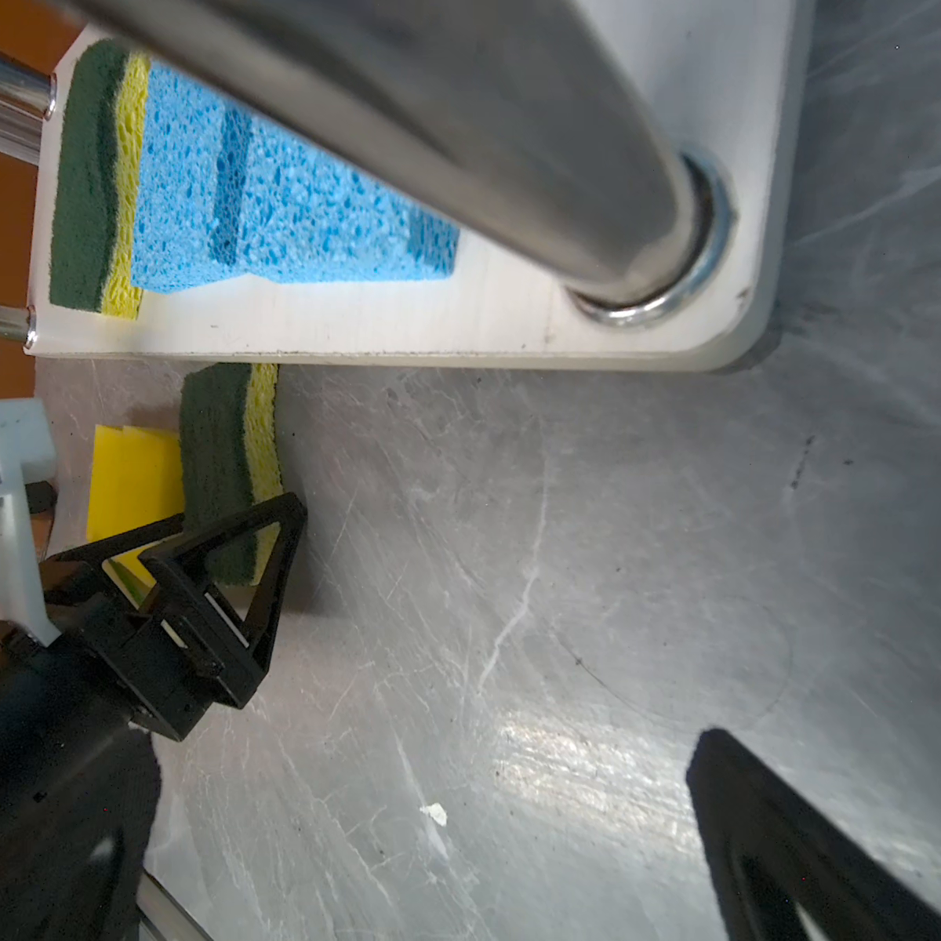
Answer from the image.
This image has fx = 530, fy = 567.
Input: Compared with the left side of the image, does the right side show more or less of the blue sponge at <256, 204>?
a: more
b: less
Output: b
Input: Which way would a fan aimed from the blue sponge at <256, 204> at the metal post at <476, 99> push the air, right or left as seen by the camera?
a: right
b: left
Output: a
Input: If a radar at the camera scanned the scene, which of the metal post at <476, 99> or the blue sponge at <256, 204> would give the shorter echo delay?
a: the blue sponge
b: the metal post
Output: b
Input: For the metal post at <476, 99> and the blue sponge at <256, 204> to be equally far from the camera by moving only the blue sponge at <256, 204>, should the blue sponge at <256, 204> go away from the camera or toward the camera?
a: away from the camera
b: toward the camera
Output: b
